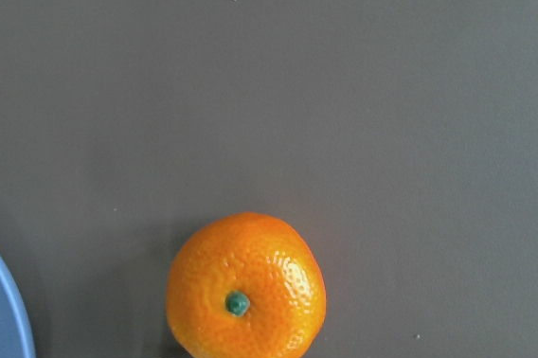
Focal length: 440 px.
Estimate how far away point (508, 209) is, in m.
0.217
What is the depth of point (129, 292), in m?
0.243
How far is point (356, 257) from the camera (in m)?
0.227
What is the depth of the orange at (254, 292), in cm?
18.8
